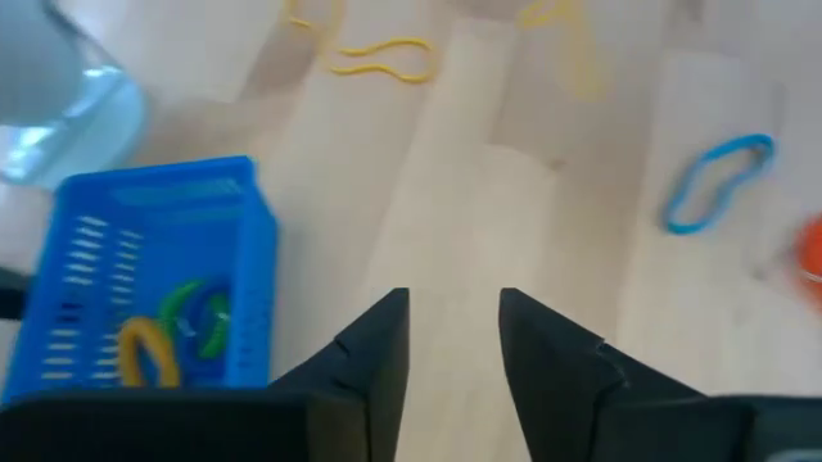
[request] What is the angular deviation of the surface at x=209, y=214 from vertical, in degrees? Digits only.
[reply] 13
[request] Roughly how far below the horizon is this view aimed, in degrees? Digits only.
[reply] 68
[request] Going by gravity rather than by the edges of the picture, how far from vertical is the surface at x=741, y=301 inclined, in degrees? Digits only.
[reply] 90
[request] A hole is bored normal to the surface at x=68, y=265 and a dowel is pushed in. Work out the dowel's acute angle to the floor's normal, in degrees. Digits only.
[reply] 83
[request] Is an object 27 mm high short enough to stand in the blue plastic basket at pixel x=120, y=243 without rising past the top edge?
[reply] Yes
